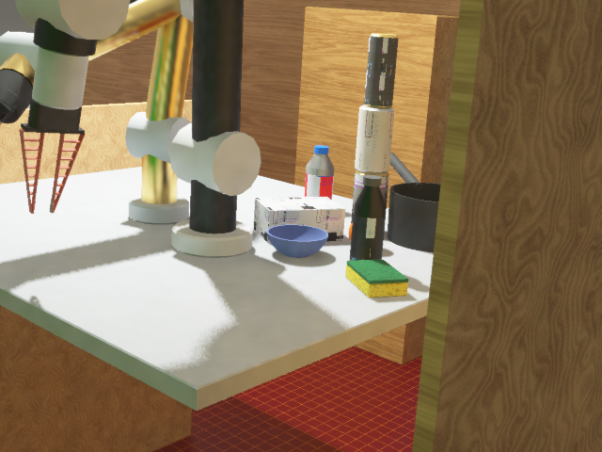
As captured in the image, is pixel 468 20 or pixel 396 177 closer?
pixel 468 20

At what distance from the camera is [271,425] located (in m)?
2.551

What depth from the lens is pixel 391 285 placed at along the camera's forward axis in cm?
127.5

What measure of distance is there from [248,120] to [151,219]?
4.031 meters

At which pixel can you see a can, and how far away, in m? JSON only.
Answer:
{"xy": [381, 71], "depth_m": 1.532}

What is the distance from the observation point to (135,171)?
80.63 inches

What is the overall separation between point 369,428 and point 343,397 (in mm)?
211

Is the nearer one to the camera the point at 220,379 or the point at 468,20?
the point at 468,20

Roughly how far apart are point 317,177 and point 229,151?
38.1 cm

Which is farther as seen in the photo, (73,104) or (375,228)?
(375,228)

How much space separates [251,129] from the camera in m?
5.561

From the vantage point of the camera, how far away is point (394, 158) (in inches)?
69.85

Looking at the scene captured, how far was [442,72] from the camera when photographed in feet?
9.224

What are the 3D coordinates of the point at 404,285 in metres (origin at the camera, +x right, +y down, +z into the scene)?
(0.159, 0.091, 1.282)

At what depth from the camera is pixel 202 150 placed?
138.1 centimetres

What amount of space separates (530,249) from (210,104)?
0.729 m

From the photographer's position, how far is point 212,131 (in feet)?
4.542

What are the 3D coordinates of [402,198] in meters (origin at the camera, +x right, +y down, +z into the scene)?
(0.185, -0.051, 1.534)

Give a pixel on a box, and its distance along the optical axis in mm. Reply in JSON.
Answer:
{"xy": [299, 215], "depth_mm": 1523}
